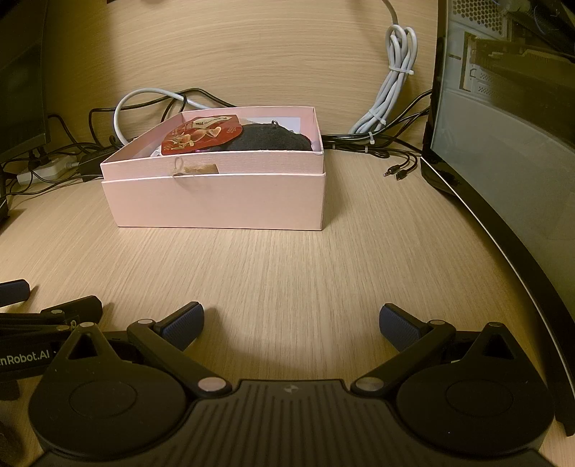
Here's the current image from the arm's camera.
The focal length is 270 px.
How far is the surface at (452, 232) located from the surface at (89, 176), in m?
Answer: Roughly 0.497 m in a straight line.
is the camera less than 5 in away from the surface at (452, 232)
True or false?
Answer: false
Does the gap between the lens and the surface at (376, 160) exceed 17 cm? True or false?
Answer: true
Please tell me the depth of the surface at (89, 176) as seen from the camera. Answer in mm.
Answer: The camera is 328 mm from the surface at (89, 176).
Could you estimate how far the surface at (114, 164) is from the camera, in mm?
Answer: Its depth is about 189 mm.
